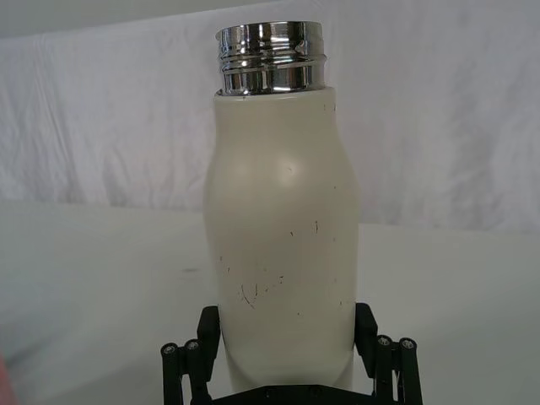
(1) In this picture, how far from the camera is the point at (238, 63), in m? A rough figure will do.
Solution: 0.11 m from the camera.
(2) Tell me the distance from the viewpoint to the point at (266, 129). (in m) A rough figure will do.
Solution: Its depth is about 0.11 m.
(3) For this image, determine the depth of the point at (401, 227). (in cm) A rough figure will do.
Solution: It's 49 cm away.
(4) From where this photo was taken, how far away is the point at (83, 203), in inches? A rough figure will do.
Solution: 29 in from the camera.
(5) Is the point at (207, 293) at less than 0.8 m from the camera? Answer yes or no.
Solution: Yes
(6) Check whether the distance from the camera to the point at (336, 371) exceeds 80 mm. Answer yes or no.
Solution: Yes
